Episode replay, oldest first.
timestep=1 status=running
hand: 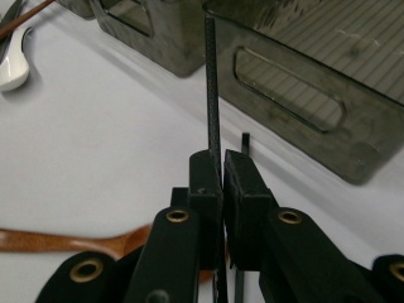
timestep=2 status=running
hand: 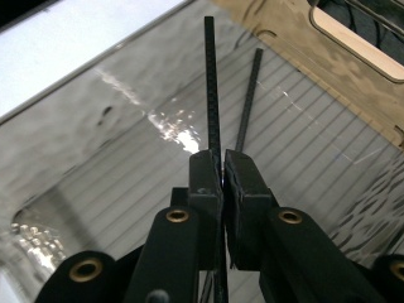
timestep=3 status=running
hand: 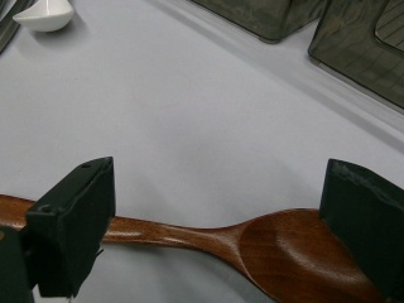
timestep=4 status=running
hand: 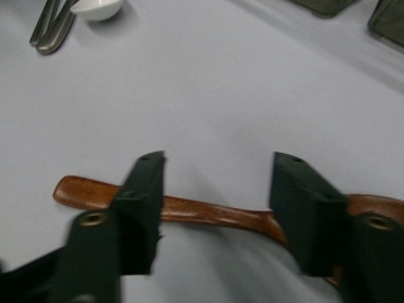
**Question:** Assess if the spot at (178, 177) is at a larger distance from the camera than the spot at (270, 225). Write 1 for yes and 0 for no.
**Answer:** 1

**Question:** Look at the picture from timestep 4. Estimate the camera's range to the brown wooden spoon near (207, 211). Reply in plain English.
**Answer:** It's roughly 12.5 centimetres from the lens.

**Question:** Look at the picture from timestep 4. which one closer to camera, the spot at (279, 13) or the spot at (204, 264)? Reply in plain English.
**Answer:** The spot at (204, 264) is in front.

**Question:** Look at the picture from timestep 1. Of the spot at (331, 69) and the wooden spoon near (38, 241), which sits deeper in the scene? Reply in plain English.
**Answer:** I think the wooden spoon near (38, 241).

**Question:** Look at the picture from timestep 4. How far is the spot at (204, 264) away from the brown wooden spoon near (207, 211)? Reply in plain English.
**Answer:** It comes to 2.3 centimetres.

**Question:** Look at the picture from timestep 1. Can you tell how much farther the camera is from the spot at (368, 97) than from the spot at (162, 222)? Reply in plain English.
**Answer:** It's 7.9 centimetres deeper.

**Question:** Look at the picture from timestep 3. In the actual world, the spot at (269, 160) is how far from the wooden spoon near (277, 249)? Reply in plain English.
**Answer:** Just about 5.1 centimetres.

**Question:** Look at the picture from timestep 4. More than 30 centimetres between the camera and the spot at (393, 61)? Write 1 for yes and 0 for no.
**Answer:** 0

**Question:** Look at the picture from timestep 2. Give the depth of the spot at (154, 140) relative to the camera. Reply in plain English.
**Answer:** It's about 20.2 centimetres away.

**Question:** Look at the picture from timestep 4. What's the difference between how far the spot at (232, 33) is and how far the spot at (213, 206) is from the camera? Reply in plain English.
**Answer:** Estimated 8.0 centimetres.

